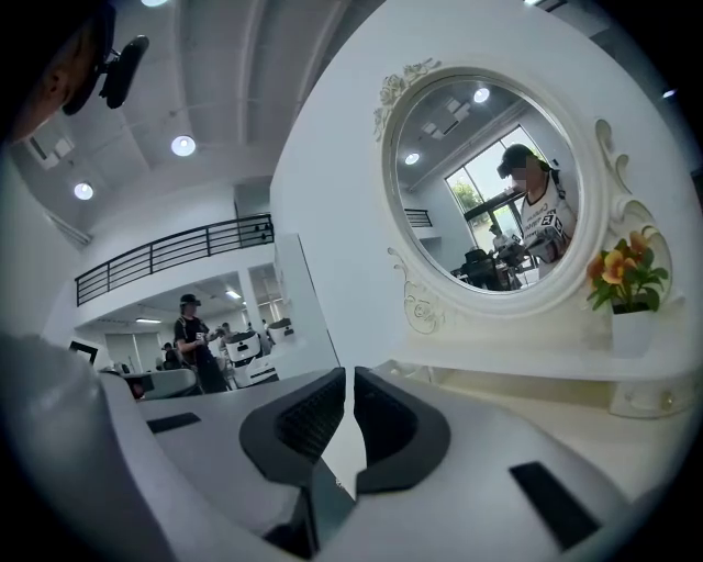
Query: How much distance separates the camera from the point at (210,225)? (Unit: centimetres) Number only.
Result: 316.6
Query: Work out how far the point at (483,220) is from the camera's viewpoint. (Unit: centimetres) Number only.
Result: 31.1
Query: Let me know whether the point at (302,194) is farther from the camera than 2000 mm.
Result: nope
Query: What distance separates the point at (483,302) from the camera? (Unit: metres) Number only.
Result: 0.324
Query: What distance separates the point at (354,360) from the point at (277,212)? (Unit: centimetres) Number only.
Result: 283.2
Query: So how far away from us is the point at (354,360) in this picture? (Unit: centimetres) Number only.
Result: 117.5
